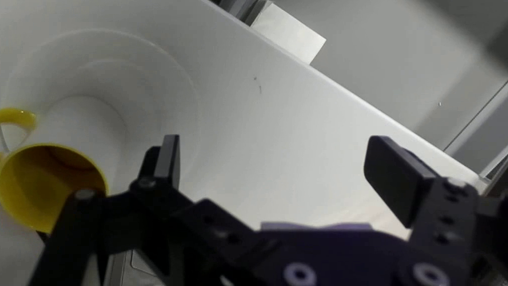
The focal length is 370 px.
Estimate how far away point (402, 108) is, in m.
0.633
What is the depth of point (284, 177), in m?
0.405
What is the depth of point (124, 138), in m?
0.357
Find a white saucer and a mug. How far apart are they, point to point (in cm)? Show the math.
White saucer: pixel (103, 64), depth ≈ 33.2 cm
Mug: pixel (30, 179), depth ≈ 30.4 cm
Difference across the image ≈ 11.2 cm
Depth difference = 33.2 − 30.4 = 2.8 cm
Distance = √(difference across the image² + depth difference²) = √(11.2² + 2.8²) = 11.5 cm
